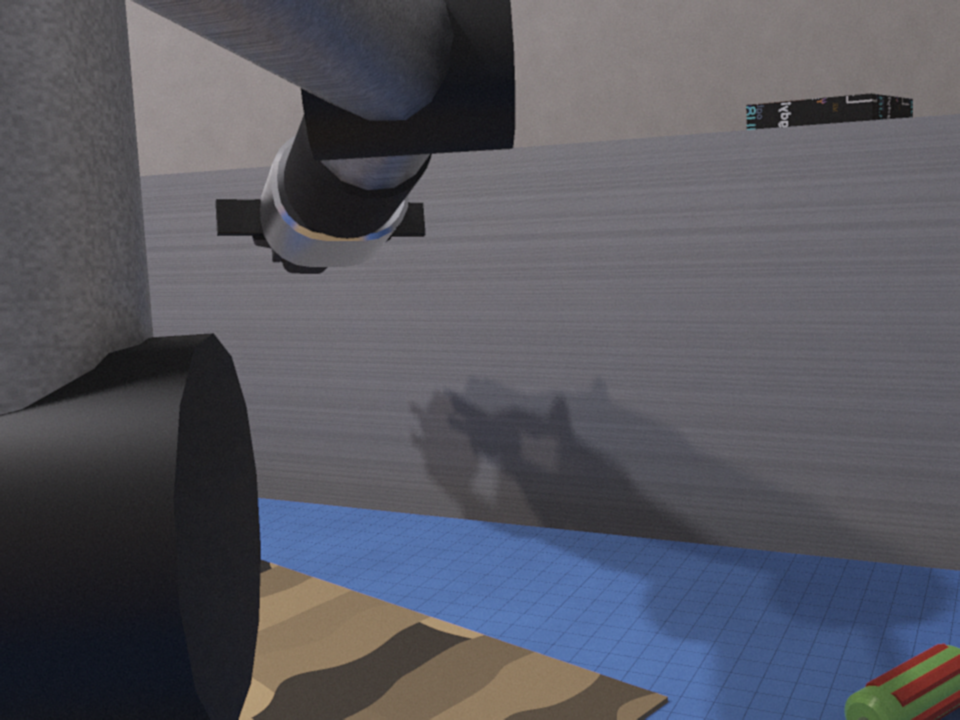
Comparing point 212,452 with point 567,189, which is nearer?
point 212,452

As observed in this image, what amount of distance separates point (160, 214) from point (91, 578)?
2.416 ft

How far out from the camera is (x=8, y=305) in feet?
0.530

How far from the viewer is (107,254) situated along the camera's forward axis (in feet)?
0.574

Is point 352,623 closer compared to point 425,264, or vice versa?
point 352,623

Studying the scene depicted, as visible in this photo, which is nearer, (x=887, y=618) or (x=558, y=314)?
(x=887, y=618)

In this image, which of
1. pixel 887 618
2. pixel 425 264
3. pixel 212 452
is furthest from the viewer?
pixel 425 264

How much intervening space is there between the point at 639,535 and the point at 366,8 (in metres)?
0.484

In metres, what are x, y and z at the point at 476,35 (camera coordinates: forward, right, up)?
(0.367, -0.001, 0.113)

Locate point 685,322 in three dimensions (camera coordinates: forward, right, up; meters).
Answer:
(0.666, 0.130, 0.024)

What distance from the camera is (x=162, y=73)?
249.2cm

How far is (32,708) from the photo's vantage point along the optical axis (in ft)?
0.526

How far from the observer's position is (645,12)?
2841 millimetres

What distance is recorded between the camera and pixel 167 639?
15.6 cm

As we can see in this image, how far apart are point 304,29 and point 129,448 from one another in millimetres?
160

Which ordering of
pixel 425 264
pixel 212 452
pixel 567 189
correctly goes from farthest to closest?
pixel 425 264, pixel 567 189, pixel 212 452

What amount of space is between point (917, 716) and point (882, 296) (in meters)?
0.282

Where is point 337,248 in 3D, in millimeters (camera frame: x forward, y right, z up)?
(541, -73, 57)

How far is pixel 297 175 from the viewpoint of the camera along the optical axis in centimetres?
48.6

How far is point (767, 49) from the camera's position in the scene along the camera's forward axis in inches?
116.89

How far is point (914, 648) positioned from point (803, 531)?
0.584 ft

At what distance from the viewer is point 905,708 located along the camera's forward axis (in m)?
0.394

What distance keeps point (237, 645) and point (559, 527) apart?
554 millimetres
